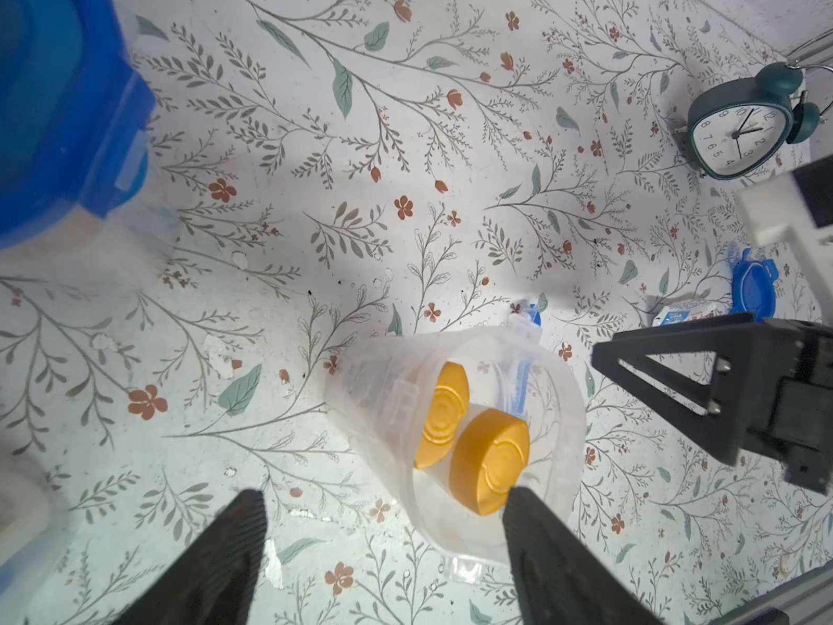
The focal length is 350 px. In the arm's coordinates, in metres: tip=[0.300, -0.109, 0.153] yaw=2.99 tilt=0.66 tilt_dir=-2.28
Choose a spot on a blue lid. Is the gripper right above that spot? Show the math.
Blue lid: at (34, 98)
Going straight down, the gripper lands at: (309, 410)
Gap right in the image ≈ -0.083 m
Gap up in the image ≈ 0.094 m
Image right, in the arm's axes = (cos(yaw), sin(yaw)) = (cos(2.99), sin(2.99)) = (-0.989, 0.151)
Image up, in the arm's axes = (-sin(yaw), cos(yaw)) = (-0.151, -0.989)
Move = gap right × image right + gap up × image up = -0.083 × (-0.989, 0.151) + 0.094 × (-0.151, -0.989) = (0.068, -0.105) m
Goal = tip + move = (0.300, -0.109) + (0.068, -0.105) = (0.368, -0.214) m
Distance to move = √(0.068² + (-0.105)²) = 0.125 m
Lined up (within 0.02 m)? 0.125 ≥ 0.02, so no
